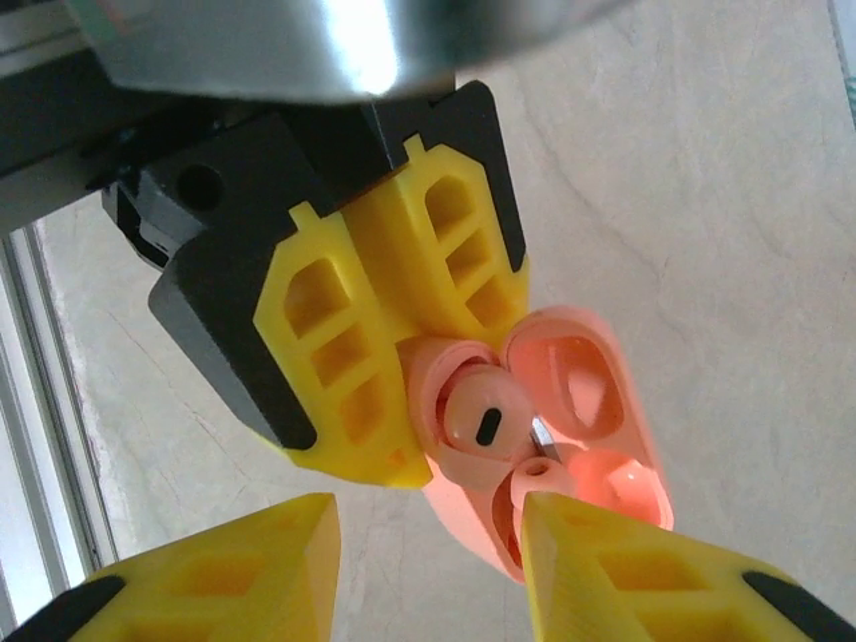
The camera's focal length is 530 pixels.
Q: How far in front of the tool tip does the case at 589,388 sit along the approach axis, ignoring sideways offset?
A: 1.8 cm forward.
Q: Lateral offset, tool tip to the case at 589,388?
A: 3.1 cm to the right, approximately.
